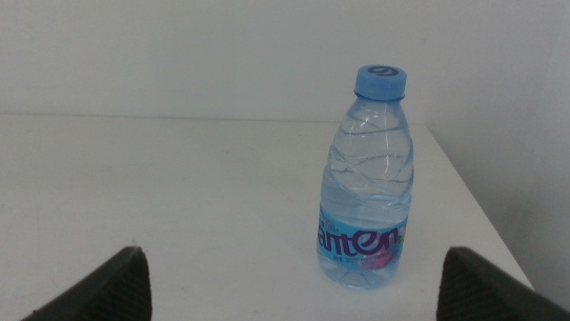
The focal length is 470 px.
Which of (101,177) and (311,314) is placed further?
(101,177)

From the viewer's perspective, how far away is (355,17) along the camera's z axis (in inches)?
23.46

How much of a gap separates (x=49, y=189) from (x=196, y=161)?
0.154m

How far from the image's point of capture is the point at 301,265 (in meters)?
0.399

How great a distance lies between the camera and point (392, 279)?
39.3 cm

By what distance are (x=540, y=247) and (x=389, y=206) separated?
41.5 cm

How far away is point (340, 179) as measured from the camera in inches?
13.21

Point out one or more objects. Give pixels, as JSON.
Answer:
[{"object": "clear water bottle", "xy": [370, 181]}]

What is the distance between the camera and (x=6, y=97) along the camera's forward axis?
64.1 cm

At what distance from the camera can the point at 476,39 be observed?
614 mm

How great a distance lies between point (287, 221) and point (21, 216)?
0.243 metres

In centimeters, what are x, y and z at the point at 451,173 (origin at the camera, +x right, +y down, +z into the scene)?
(19.3, 1.5, 56.0)

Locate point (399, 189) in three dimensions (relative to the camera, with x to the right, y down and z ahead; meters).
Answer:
(0.080, 0.021, 0.337)

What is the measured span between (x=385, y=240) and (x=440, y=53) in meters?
0.361

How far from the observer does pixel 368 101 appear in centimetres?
31.2

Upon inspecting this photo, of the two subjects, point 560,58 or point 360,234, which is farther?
point 560,58

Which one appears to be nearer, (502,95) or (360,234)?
(360,234)

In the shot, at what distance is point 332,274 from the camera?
370mm
